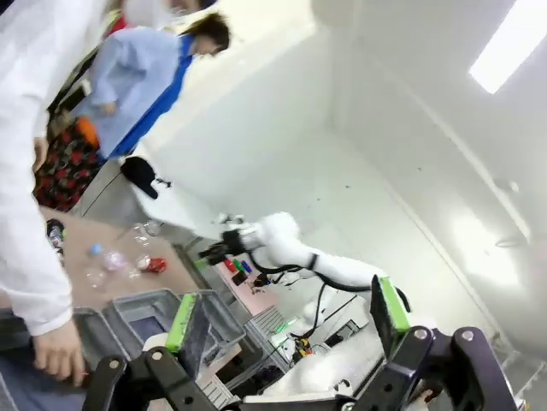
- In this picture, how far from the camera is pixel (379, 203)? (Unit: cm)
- 364.7 cm
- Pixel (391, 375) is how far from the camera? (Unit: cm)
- 7.6 cm
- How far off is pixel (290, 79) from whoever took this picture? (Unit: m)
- 2.655 m
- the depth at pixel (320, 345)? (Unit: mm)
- 2714 mm
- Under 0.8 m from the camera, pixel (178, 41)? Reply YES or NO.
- NO
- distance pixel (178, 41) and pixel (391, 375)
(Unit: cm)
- 152.6 cm
